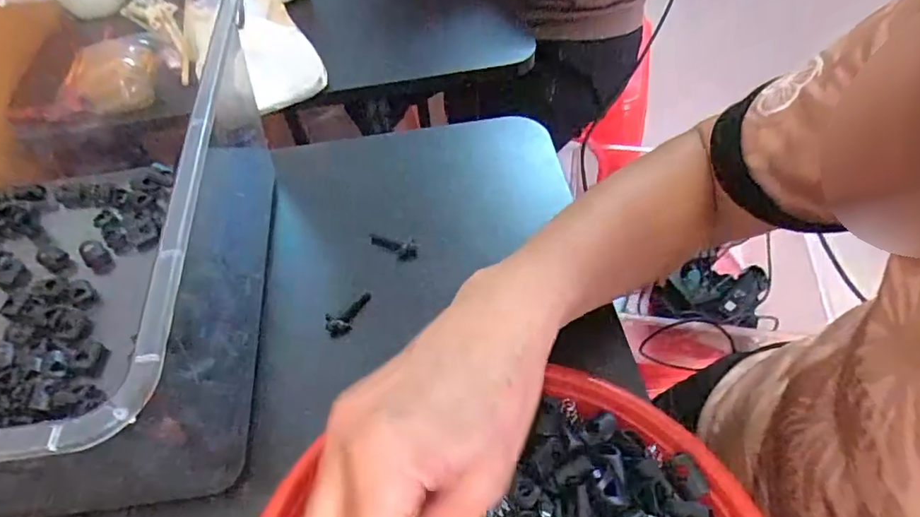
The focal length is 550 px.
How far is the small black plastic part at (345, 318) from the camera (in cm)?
35.3
